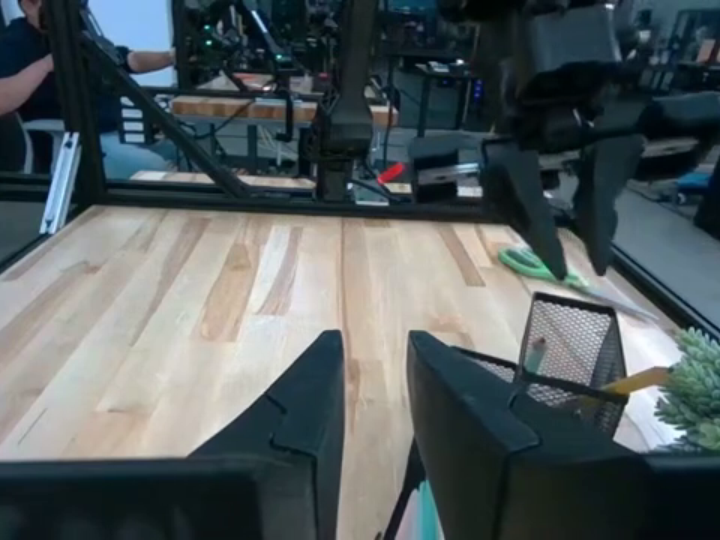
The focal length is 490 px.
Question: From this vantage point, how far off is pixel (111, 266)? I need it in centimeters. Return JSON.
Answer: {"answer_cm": 54.3}

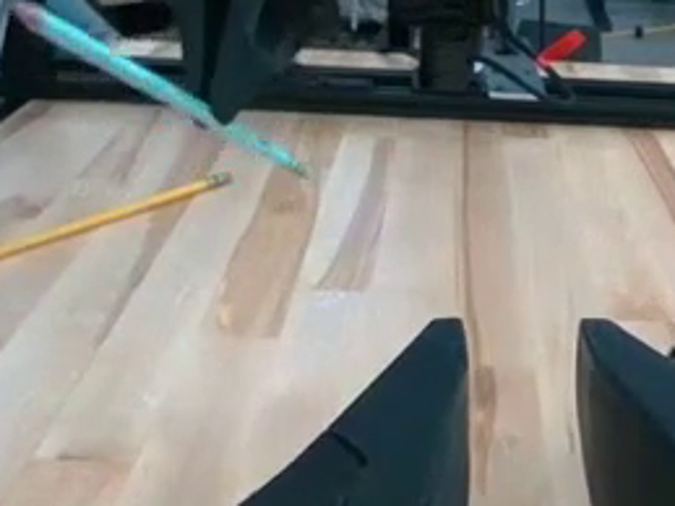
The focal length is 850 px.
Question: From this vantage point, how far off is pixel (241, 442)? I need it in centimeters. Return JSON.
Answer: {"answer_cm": 38.2}

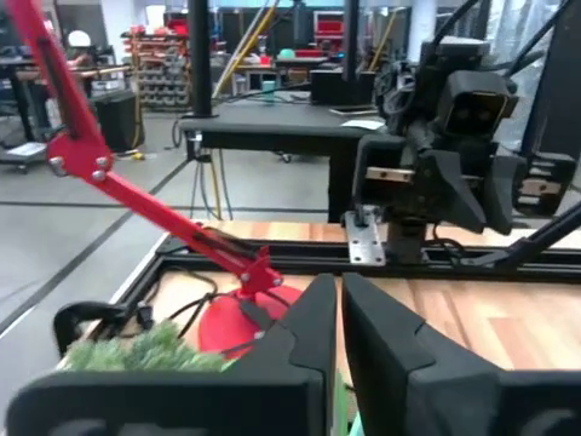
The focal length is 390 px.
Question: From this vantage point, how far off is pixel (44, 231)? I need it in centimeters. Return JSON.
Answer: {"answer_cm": 238.3}

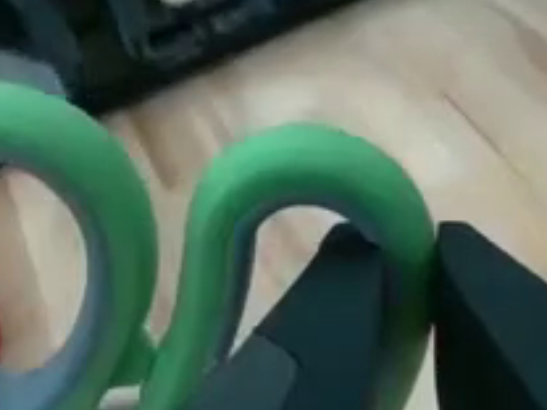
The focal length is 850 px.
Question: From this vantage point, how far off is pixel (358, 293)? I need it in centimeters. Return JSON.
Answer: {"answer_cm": 8.3}

